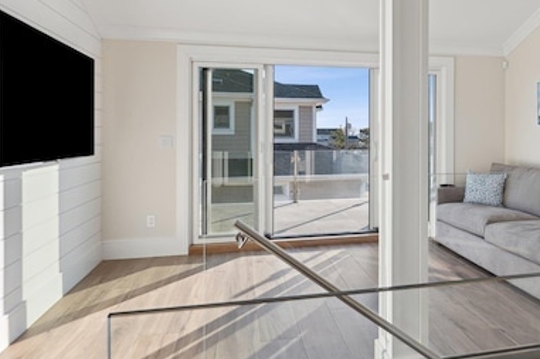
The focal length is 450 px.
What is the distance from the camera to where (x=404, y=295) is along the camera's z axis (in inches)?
79.1

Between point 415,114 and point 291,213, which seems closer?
point 415,114

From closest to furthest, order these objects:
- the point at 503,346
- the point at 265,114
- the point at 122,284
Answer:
the point at 503,346 < the point at 122,284 < the point at 265,114

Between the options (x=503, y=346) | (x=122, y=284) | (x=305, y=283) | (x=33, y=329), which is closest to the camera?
(x=503, y=346)

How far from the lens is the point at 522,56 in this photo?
444 cm

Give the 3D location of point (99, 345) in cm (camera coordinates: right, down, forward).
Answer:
(-97, 97, 294)

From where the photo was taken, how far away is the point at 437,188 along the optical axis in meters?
3.13

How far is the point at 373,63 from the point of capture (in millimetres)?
4648

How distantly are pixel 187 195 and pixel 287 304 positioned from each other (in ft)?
11.5

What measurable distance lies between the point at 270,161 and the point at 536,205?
2.54 meters

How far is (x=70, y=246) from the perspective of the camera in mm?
3825

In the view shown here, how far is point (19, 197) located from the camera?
301cm

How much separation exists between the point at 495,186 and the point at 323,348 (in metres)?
2.94

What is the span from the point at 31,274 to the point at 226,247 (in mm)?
1296

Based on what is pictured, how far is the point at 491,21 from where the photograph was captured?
14.1 feet

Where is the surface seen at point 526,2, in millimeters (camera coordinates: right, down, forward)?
(2487, -1719, 3967)

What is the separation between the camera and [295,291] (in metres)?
2.42

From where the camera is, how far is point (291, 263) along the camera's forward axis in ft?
4.12

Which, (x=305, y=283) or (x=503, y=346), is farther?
(x=305, y=283)

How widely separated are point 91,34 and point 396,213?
3364 millimetres

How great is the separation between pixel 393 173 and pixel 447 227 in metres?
1.14

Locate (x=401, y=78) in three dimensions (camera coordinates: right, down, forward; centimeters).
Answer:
(59, -45, 193)

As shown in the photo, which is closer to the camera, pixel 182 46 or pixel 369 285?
pixel 369 285
